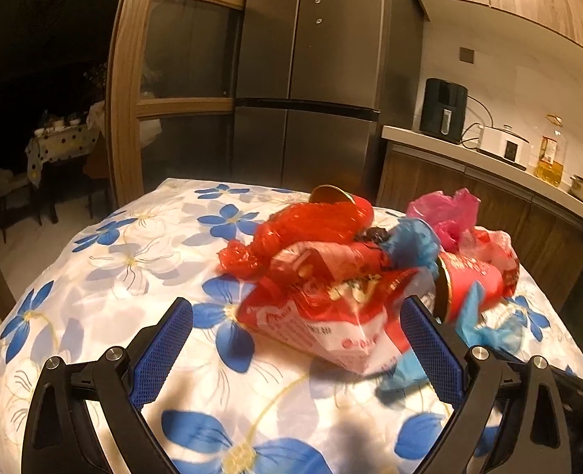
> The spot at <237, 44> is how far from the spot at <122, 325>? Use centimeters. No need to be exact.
133 cm
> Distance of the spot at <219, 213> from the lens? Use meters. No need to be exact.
0.36 m
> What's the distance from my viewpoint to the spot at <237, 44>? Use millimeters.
983 mm
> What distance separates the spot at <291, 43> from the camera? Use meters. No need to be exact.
0.79 m
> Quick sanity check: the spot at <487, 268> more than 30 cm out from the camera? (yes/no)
no
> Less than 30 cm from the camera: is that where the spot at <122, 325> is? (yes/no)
yes
